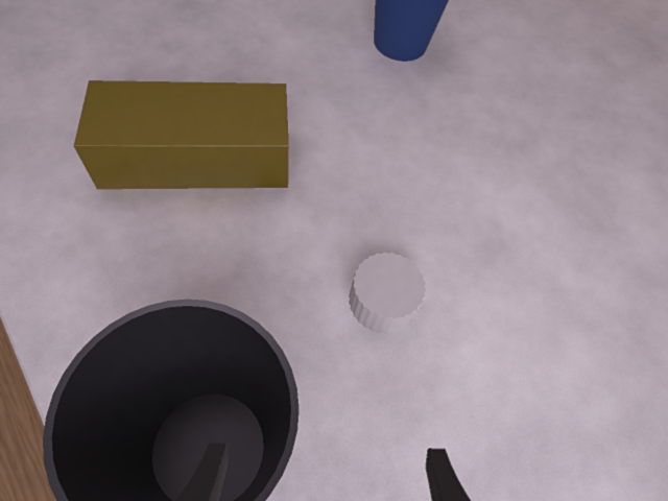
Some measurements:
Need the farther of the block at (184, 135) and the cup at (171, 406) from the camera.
the block
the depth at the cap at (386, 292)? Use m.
Roughly 0.300 meters.
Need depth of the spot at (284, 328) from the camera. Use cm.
It's 31.0 centimeters away.
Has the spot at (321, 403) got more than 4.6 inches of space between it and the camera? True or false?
True
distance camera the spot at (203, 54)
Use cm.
Approximately 42.3 centimeters.
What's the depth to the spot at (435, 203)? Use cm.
The spot at (435, 203) sits about 36.8 centimeters away.
